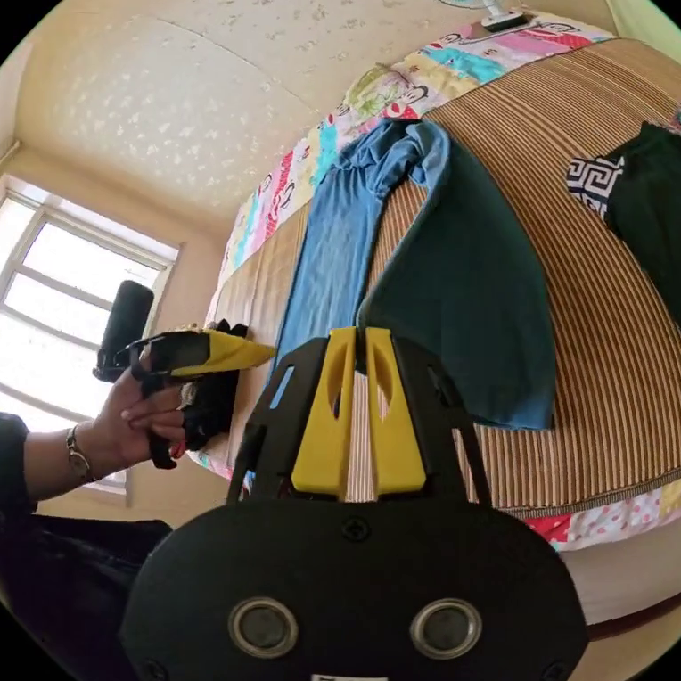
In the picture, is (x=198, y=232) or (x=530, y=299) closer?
(x=530, y=299)

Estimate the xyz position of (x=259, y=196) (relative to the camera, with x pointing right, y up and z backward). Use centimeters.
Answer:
(-48.6, 84.2, -129.3)

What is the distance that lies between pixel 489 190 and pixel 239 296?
2.998ft

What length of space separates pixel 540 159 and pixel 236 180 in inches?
65.96

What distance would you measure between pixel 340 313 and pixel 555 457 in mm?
400

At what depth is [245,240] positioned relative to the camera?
1.17 metres

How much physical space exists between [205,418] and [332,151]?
982 mm

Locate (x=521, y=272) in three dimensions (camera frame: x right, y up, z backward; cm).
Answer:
(20.9, 7.9, -23.5)

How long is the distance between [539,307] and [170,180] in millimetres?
2076

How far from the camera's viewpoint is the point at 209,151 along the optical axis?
1.15 m

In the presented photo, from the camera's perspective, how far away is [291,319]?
58.5 centimetres

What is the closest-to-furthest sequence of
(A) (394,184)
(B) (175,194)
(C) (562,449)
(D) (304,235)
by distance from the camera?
(C) (562,449) < (A) (394,184) < (D) (304,235) < (B) (175,194)

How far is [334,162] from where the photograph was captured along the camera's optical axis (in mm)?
623

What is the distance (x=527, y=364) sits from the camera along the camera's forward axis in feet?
0.70

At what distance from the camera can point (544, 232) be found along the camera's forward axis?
22.7 cm

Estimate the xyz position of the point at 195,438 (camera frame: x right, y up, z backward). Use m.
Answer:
(-0.471, -0.315, -0.698)

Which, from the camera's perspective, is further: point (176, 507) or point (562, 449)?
point (176, 507)

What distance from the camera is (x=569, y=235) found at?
0.20m

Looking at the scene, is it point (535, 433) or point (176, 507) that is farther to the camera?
point (176, 507)

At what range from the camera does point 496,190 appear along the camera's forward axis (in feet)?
0.91

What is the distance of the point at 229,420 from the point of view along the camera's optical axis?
68.2 cm

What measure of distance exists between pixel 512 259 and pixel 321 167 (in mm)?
809

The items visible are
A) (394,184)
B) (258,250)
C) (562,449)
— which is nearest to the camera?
(562,449)
